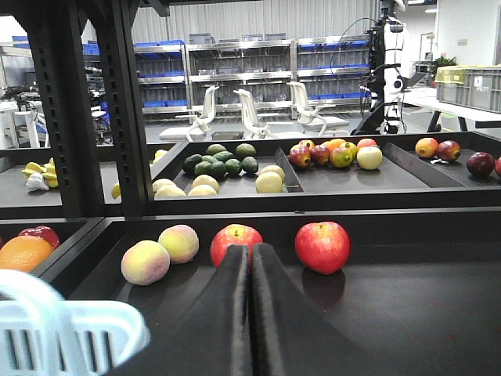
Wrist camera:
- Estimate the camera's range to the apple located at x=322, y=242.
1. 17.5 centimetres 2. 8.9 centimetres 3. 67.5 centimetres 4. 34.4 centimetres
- 3
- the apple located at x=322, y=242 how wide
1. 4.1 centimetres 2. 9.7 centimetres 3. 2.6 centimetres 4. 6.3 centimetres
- 2
